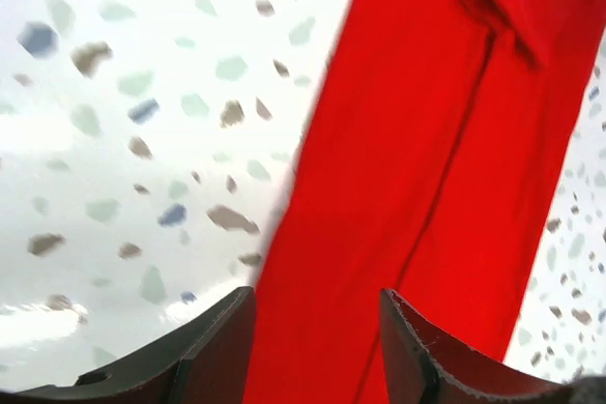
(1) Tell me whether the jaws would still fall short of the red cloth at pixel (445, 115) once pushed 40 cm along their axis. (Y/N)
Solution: N
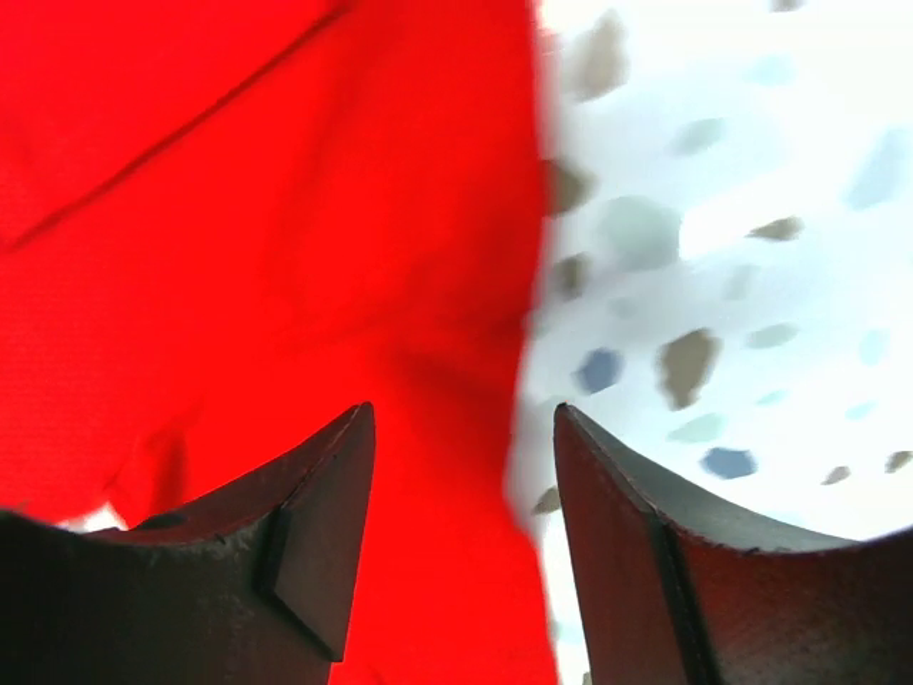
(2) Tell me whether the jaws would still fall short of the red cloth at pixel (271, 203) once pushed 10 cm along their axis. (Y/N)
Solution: N
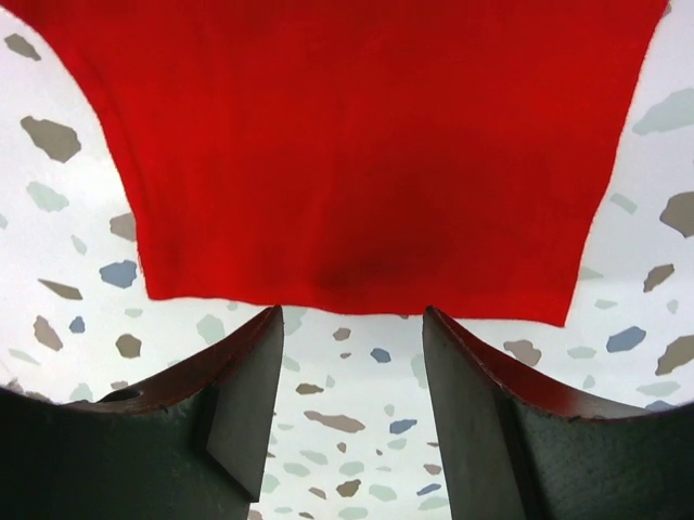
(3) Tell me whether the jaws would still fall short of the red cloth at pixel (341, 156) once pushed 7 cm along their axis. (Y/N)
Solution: N
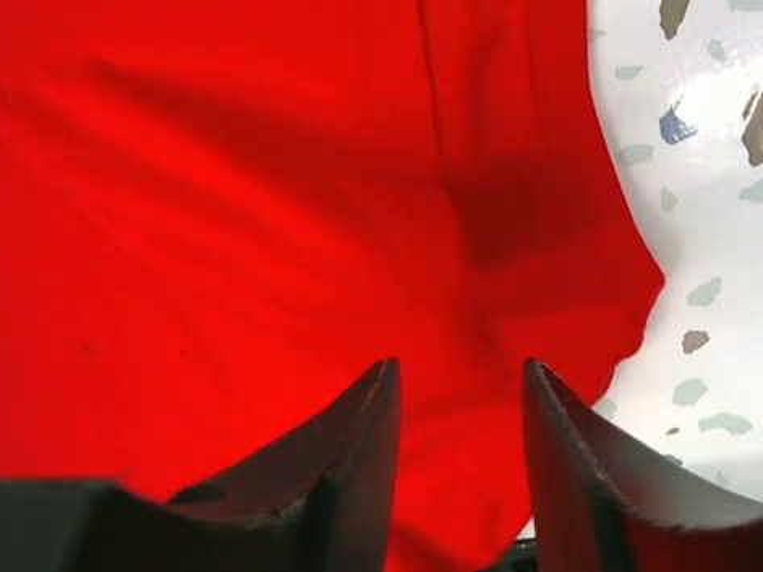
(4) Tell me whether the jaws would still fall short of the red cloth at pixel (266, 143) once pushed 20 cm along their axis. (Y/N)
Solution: N
